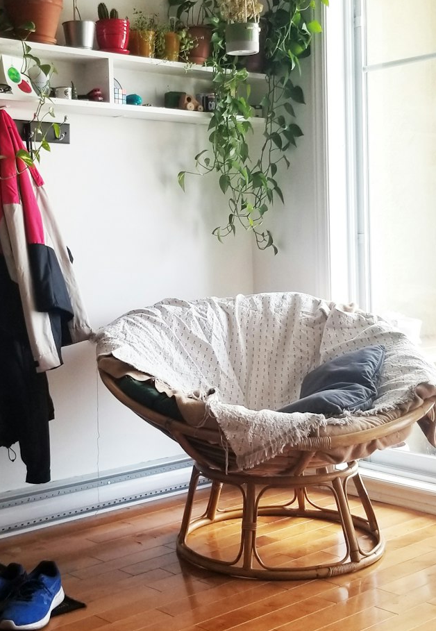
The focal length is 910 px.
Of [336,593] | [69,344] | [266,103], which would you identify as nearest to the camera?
[336,593]

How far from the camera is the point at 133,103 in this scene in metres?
3.52

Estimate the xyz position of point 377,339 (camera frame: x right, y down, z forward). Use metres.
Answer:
(0.57, 0.08, 3.27)

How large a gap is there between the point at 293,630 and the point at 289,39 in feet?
7.81

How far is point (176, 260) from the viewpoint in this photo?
12.8 ft

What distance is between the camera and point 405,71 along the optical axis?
12.2ft

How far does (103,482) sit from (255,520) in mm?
933

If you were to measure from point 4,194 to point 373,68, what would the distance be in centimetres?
171

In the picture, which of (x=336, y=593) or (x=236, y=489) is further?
(x=236, y=489)

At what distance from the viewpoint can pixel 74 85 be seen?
350 cm

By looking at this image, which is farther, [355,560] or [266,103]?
[266,103]

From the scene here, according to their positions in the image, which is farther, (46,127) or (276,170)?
(276,170)

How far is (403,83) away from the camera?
373 centimetres

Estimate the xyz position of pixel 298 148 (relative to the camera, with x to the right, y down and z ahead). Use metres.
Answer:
(0.35, -0.74, 3.97)

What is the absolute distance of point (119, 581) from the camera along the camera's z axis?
2913 mm

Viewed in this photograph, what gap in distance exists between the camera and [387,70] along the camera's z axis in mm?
3788

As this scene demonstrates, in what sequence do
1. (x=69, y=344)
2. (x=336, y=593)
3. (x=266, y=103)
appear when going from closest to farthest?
(x=336, y=593) → (x=69, y=344) → (x=266, y=103)

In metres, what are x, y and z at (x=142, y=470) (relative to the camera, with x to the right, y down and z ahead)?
(-0.31, 0.64, 3.76)

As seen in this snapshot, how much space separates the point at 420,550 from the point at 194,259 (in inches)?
60.4

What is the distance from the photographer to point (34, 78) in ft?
10.6

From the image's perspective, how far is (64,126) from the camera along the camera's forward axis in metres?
3.41

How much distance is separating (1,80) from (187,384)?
1.27 meters

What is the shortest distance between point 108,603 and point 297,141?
215 cm
